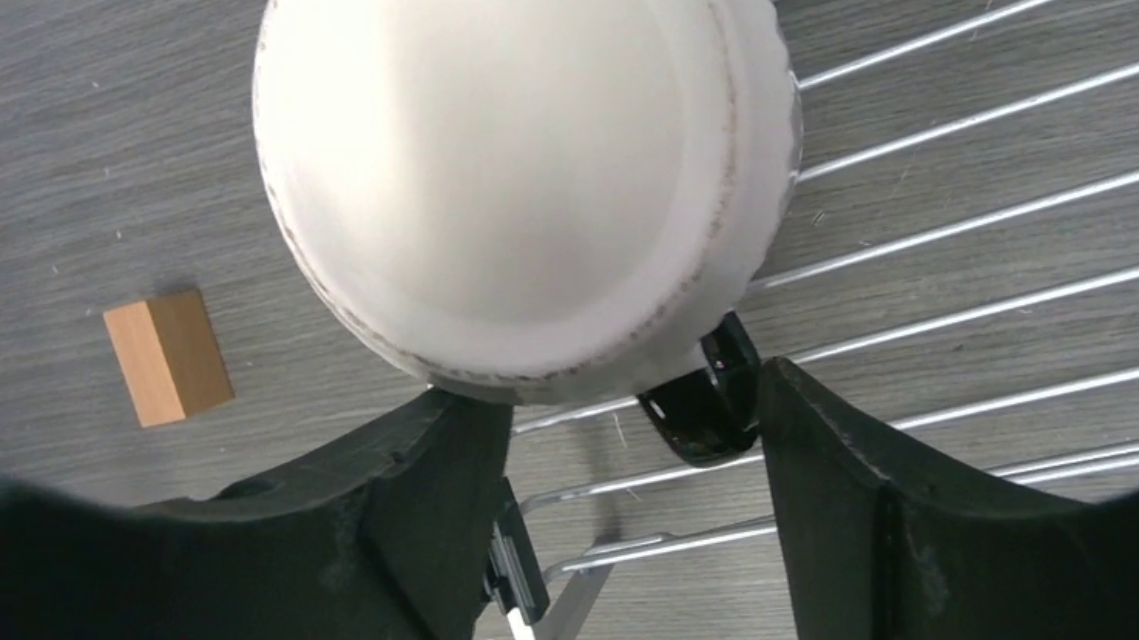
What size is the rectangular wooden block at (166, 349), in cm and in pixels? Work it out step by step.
Physical size: about 4.9 cm
Edges: (150, 300), (189, 415)
Size in pixels = sqrt((189 - 150)^2 + (415 - 300)^2) = 121 px
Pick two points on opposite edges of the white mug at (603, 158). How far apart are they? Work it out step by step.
Physical size: about 8.4 cm
Edges: (260, 158), (798, 158)
Size in pixels = 798 - 260 = 538 px
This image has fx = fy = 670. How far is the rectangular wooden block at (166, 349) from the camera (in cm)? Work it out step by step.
Depth = focal length * physical size / size in pixels = 670 * 4.9 / 121 = 27.1 cm
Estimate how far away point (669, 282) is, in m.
0.09
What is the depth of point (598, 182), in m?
0.09
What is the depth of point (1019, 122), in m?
0.20
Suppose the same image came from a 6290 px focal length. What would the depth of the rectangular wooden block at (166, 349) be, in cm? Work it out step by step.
Depth = focal length * physical size / size in pixels = 6290 * 4.9 / 121 = 254.7 cm
